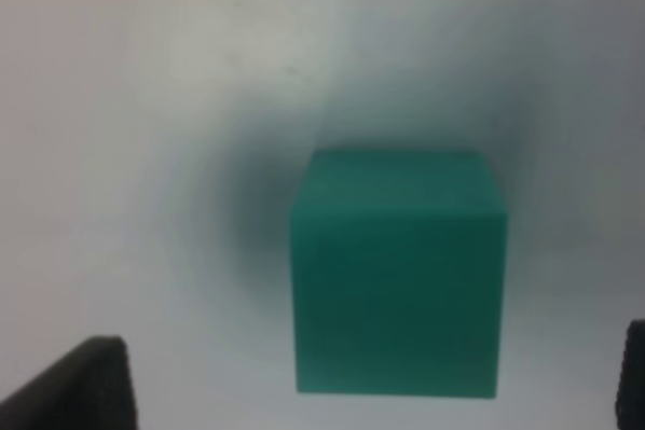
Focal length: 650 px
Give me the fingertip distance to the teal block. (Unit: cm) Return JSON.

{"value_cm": 2.6}

